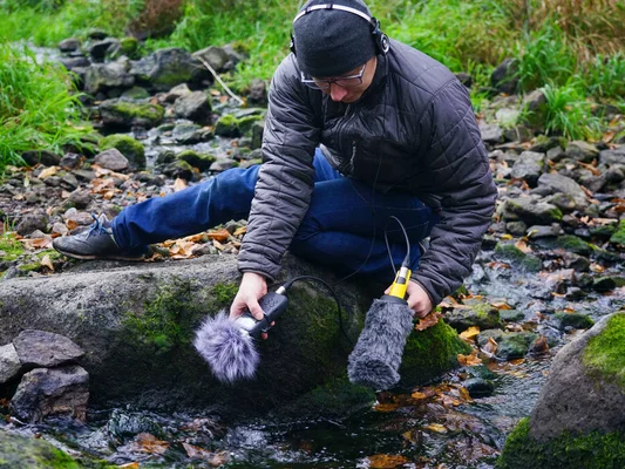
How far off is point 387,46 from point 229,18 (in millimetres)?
9649

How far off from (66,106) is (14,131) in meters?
1.01

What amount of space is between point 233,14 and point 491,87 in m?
4.89

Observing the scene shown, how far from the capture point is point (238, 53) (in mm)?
11607

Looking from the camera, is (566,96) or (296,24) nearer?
(296,24)

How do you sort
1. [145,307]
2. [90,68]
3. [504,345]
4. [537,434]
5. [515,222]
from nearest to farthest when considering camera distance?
[537,434]
[145,307]
[504,345]
[515,222]
[90,68]

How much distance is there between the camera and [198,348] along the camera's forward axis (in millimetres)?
3569

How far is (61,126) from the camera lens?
8.03 m

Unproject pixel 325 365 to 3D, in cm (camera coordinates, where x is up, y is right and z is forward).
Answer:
(-59, 6, 393)

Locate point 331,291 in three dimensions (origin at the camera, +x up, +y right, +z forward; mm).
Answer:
(-257, 85, 3922)

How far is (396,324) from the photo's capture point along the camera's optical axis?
3.36m

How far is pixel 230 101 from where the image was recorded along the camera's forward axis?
10.2m

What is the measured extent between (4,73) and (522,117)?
4972 millimetres

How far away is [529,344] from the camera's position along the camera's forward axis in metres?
4.84

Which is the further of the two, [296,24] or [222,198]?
[222,198]

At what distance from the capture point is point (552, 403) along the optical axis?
3095mm

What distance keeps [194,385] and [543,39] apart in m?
6.79

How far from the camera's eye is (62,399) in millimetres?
3623

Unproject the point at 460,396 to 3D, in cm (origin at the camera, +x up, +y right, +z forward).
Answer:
(-77, 70, 414)

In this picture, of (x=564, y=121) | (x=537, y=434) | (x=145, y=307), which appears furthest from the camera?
(x=564, y=121)

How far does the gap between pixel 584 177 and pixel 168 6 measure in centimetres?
770

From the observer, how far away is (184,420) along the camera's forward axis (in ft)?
12.4
